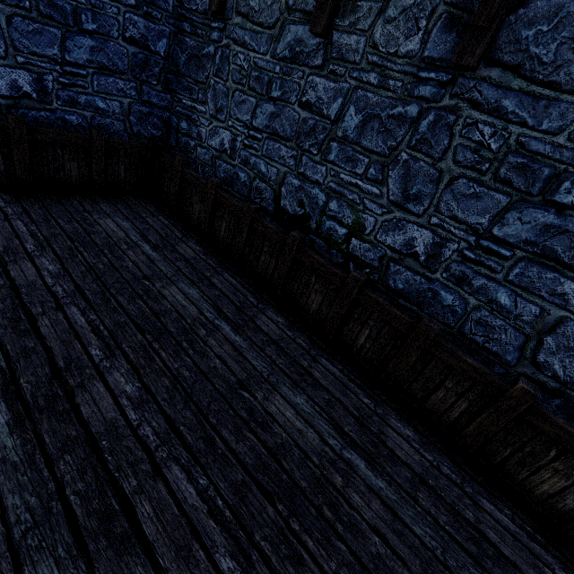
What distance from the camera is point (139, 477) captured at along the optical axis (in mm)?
1999

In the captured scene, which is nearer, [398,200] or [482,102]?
[482,102]

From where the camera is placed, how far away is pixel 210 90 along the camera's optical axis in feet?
15.6

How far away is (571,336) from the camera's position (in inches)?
101

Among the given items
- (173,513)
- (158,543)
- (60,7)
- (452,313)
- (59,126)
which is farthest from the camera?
(59,126)

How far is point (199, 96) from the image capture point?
495 centimetres

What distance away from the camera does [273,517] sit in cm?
206

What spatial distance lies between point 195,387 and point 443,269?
9.26ft

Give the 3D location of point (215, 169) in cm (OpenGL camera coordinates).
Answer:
(-126, 209, -508)

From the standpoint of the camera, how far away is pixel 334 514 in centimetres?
220

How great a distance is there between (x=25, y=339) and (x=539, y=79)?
4.90m

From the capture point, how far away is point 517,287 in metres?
2.72

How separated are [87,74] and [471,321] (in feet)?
20.5

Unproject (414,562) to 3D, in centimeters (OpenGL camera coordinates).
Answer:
(94, -203, -211)

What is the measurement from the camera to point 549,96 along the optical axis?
2328mm

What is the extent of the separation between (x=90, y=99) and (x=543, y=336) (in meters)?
6.73

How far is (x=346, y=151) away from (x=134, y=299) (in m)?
3.11

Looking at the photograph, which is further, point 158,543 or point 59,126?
point 59,126

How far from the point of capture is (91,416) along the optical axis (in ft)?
7.27

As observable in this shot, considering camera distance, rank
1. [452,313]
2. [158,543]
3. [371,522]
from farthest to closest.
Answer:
1. [452,313]
2. [371,522]
3. [158,543]

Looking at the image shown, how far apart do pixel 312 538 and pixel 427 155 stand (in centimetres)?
351

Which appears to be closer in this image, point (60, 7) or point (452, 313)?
point (452, 313)

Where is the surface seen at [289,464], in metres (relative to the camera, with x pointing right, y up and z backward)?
(0.02, -1.48, -2.40)
